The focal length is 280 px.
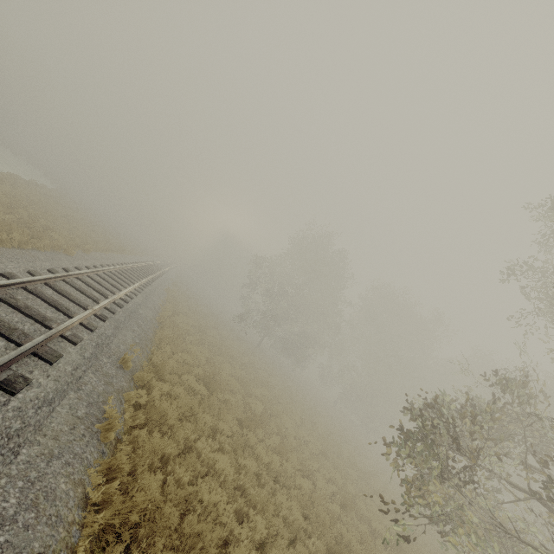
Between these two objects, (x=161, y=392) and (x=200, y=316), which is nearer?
(x=161, y=392)

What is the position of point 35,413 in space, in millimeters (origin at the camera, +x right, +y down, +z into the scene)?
(-3617, 2038, 4141)

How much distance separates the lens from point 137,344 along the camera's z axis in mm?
9438

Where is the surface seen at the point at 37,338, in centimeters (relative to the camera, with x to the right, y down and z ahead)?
(-451, 117, 522)

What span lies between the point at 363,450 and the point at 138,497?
81.6 feet

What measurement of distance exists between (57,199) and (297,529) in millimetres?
34375

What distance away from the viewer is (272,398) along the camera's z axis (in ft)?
57.6

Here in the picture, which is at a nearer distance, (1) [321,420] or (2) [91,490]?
(2) [91,490]

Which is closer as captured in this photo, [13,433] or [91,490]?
[13,433]

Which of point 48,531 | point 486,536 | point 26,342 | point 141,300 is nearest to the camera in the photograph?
point 48,531

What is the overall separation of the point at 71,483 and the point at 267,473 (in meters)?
6.38

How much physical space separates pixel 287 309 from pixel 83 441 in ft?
95.2

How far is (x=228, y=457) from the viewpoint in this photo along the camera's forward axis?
722 centimetres

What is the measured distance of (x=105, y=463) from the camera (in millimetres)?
4379

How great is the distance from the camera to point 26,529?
294 centimetres

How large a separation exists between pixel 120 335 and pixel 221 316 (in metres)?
30.1

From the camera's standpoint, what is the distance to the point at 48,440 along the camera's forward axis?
4.04m

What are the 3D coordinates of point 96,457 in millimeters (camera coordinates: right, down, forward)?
(-2912, 2912, 4469)

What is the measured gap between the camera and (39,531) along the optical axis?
3.02 metres

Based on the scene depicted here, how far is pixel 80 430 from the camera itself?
4562mm

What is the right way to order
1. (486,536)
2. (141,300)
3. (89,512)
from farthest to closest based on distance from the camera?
(141,300) → (486,536) → (89,512)

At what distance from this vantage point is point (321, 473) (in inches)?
458
